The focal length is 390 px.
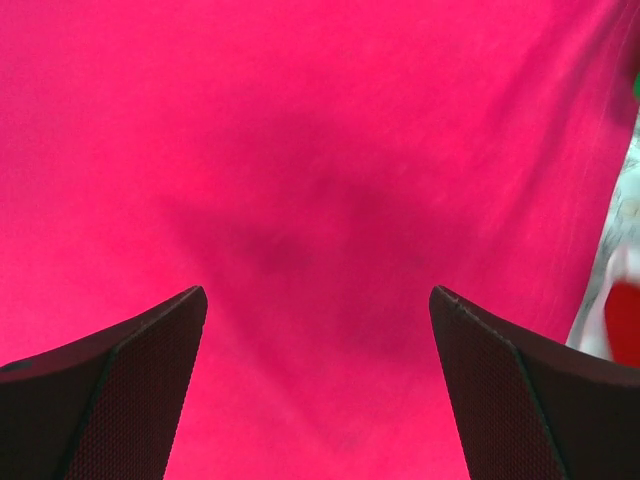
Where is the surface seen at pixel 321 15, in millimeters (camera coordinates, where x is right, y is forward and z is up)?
(1, 200, 117)

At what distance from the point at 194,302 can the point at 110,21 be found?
0.582ft

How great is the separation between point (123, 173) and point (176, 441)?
0.565ft

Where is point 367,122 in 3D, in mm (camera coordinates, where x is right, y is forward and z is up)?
(25, 206, 64)

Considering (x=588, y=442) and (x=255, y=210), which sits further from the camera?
(x=255, y=210)

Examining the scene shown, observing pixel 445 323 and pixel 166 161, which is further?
pixel 166 161

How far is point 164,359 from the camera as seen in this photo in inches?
4.32

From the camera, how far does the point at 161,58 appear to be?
0.695 feet

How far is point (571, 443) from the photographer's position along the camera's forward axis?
0.065 metres

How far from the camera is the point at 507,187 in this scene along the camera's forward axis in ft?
0.669

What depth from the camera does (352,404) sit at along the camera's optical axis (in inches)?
9.25

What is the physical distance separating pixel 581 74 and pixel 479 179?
0.068 meters

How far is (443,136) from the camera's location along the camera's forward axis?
8.01 inches

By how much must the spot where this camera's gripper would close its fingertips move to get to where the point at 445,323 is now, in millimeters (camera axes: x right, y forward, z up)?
(43, -19, -7)

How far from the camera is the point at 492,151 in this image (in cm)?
20.2

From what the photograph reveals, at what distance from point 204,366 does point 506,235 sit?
0.628ft

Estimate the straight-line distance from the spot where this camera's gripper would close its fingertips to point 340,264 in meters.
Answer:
0.073

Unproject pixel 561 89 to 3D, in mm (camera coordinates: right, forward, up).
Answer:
(120, 193, 77)

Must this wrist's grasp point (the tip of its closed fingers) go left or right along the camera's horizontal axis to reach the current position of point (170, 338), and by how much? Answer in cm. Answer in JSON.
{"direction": "left", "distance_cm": 4.2}

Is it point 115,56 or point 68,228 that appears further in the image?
point 68,228

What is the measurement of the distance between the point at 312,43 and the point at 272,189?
0.079 metres

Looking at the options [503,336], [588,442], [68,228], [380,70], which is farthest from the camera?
[68,228]

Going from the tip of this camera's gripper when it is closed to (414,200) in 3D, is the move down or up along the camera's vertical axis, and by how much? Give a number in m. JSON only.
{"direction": "up", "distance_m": 0.043}

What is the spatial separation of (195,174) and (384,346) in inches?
5.70

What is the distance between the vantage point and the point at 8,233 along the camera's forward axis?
0.796 feet

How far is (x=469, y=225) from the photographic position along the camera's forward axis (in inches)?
8.25

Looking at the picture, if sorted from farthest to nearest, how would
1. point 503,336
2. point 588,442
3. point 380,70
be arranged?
1. point 380,70
2. point 503,336
3. point 588,442
